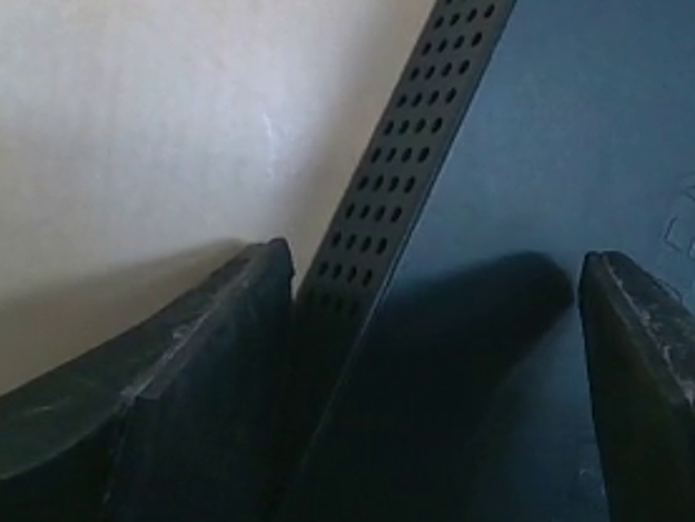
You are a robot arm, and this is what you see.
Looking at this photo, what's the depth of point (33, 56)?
0.137 m

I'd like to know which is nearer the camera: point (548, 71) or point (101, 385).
point (101, 385)

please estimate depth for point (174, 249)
0.147 m

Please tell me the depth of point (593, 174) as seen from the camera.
0.147 m

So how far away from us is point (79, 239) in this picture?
0.141 m

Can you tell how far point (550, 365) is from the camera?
0.146 m

